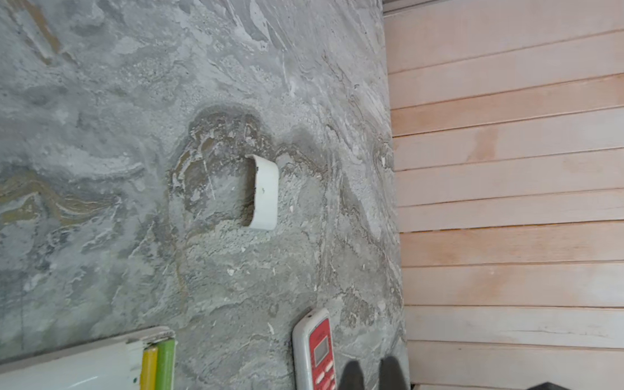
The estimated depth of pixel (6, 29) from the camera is 0.175 meters.
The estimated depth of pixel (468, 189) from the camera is 0.697 meters.
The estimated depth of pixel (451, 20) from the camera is 0.702 meters.
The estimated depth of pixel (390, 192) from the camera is 0.659 meters.
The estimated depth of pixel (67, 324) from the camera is 0.193 meters.
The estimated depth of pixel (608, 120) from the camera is 0.586 meters.
